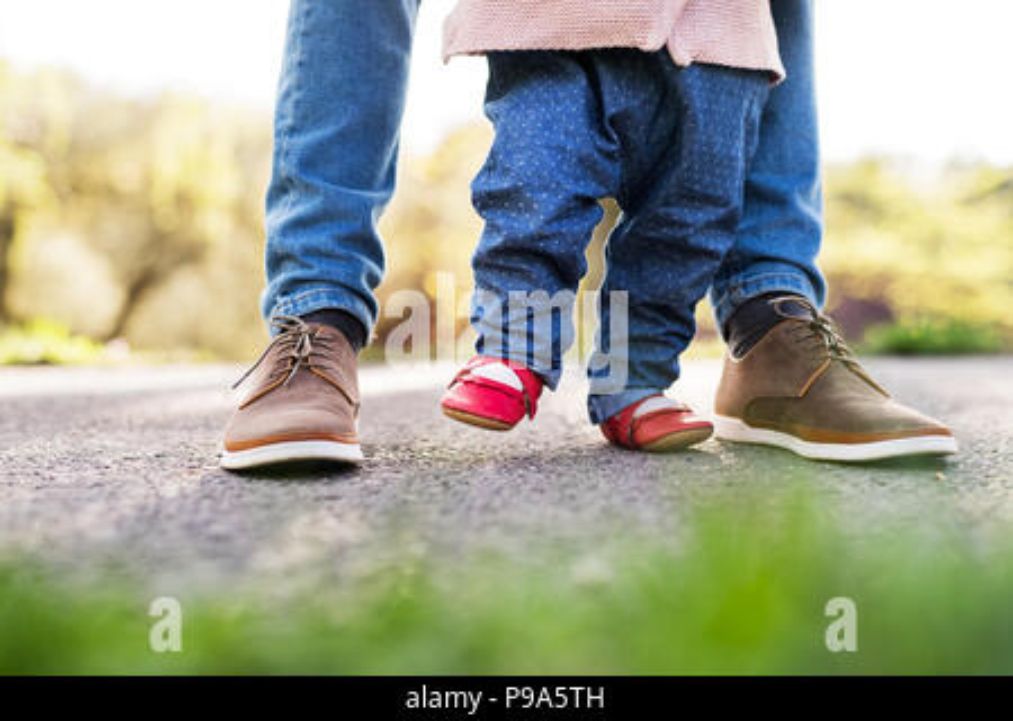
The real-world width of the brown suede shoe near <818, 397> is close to 0.12 m.
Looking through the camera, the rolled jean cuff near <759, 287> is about 1.51 m away.
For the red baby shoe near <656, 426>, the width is 0.06 m.
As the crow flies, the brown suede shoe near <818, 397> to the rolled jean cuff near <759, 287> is 0.17 m.
